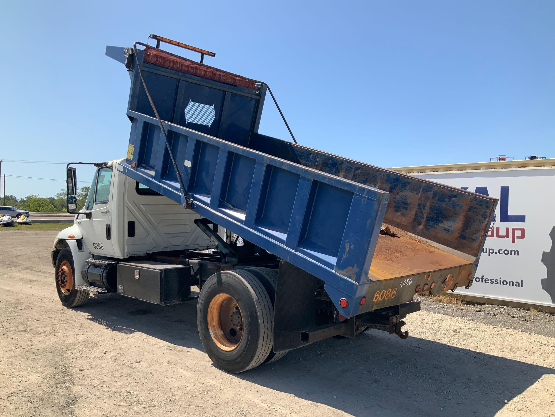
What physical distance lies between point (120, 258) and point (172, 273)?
1.61 m

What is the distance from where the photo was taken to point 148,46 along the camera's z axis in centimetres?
590

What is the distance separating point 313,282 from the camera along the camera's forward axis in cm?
457

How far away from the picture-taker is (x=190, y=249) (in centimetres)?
759

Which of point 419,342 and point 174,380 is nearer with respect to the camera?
point 174,380

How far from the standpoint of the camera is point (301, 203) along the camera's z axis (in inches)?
159

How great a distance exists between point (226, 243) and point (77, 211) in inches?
140

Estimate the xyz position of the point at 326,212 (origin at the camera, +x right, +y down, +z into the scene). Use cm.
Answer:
(46, 4, 389)

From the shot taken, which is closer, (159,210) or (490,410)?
(490,410)

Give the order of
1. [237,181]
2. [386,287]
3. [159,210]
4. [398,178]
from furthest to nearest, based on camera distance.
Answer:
[159,210]
[398,178]
[237,181]
[386,287]

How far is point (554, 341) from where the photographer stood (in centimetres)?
627

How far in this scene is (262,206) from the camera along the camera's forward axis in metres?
4.47

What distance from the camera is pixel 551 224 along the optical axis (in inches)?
304

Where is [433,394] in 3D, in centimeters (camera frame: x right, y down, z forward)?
(161, 192, 426)

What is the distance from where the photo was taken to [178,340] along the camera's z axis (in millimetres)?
5902

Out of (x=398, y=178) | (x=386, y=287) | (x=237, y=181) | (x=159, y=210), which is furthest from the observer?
(x=159, y=210)

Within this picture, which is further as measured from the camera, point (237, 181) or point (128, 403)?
point (237, 181)

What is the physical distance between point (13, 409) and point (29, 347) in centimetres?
189

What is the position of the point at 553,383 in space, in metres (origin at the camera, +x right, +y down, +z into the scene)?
(3.09, 1.96, 4.62)

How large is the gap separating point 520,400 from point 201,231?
5424mm

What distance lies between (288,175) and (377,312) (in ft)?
6.21

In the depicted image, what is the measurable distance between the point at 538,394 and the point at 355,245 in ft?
8.97

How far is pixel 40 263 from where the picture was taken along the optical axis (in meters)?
13.6
